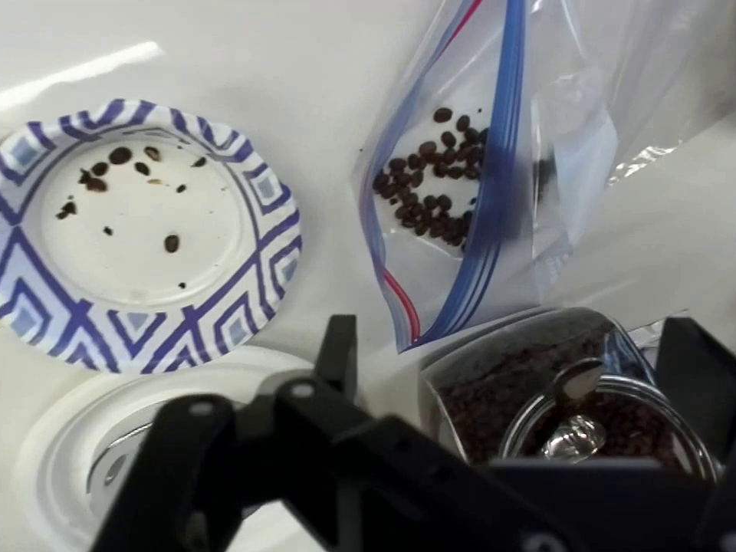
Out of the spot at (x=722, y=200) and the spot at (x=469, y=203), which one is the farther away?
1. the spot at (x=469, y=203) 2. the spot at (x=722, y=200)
2
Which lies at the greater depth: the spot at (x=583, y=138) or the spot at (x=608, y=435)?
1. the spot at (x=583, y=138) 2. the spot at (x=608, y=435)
2
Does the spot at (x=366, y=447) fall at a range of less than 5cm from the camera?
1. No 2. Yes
1
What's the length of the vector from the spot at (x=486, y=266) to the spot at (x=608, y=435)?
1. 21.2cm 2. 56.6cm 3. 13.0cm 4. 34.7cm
3
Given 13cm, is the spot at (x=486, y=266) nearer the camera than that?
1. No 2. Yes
1
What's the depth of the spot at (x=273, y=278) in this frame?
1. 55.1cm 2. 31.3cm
2
